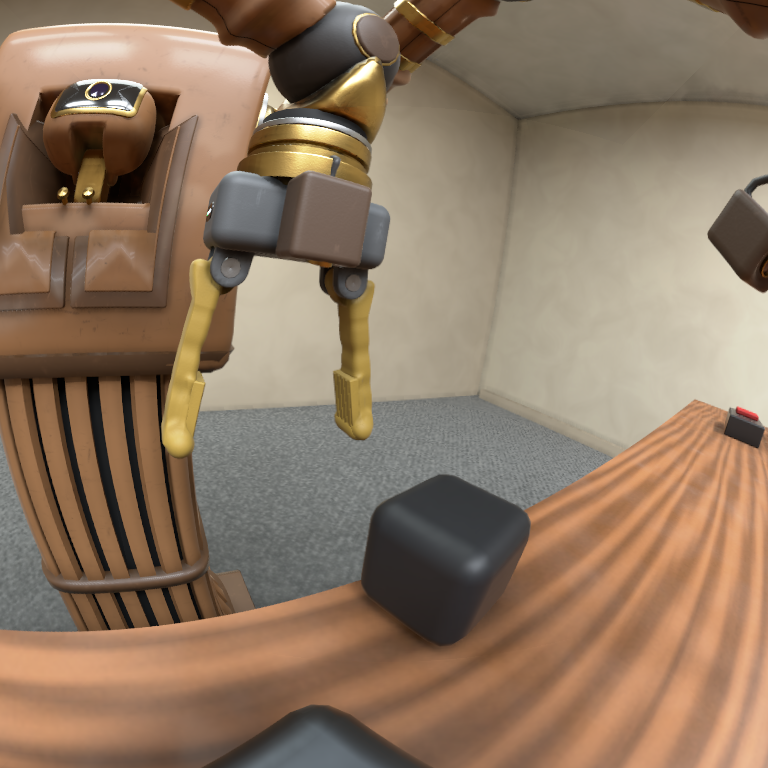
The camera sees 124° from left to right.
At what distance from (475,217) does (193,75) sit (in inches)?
123.39

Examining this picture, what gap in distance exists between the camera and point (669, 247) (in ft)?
6.212

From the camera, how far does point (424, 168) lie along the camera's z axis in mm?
2463

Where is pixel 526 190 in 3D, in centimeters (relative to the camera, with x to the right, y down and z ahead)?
(139.3, -189.2, 291.1)

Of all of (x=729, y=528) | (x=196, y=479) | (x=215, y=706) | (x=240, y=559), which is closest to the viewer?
(x=215, y=706)

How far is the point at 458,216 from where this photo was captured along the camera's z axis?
2792 mm

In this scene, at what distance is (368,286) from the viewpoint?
0.614 ft

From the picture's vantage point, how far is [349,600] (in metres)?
0.124

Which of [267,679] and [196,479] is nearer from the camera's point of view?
[267,679]

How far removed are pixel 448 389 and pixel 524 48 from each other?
3119 mm

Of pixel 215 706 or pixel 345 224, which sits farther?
pixel 345 224

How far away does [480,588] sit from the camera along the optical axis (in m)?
0.091

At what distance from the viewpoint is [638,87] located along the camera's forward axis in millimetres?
1577

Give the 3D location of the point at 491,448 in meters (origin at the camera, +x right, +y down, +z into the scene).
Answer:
(0.717, 0.430, 2.263)

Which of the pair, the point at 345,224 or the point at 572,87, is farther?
the point at 572,87

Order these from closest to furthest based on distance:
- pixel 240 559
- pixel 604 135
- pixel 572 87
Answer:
pixel 240 559, pixel 572 87, pixel 604 135

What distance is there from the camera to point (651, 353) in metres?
2.113

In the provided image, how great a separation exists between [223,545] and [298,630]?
3.846 ft

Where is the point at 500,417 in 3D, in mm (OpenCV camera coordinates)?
(1015, 292, 2961)

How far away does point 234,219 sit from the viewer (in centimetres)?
12.4

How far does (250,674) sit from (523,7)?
294.9 cm

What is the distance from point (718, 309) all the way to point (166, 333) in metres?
2.899

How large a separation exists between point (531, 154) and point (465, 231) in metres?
1.193
